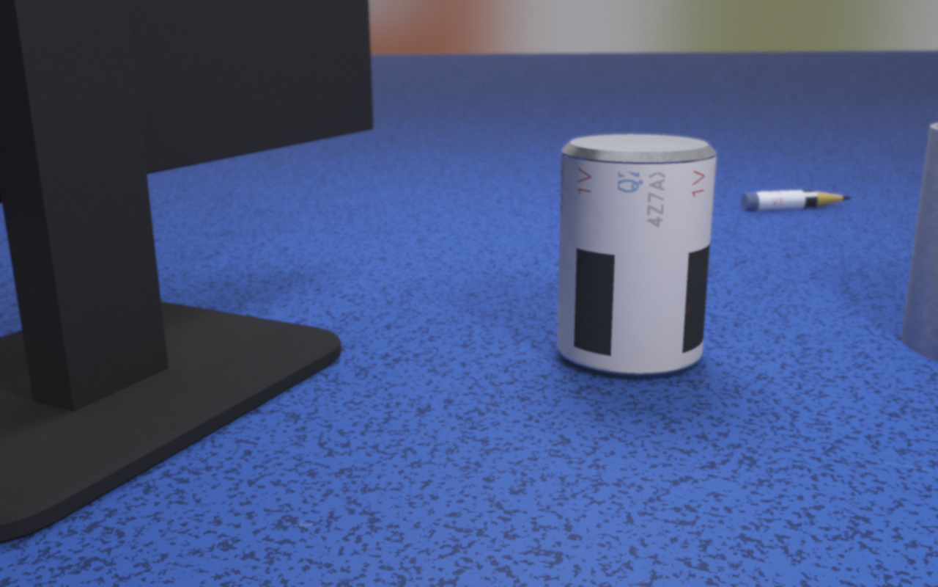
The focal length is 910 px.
(1) Estimate how far the can at (634, 253) lies from the marker at (787, 200) in the physical scene. A rough figure will do.
Solution: 18 inches.
(2) which of the marker at (787, 200) and the can at (634, 253) does the camera see from farther away
Solution: The marker.
(3) I want to know how far the point at (371, 123) is from the camera. A rough figure will do.
Solution: 24 inches.
